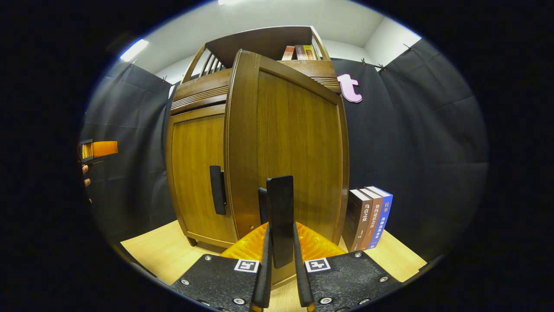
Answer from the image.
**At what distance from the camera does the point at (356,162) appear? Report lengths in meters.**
0.811 metres

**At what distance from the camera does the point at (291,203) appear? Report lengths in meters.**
0.128 metres

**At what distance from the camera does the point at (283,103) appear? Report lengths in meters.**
0.190 metres

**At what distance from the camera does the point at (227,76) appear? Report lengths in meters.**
0.343 metres

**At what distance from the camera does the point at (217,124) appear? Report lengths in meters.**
0.350 metres

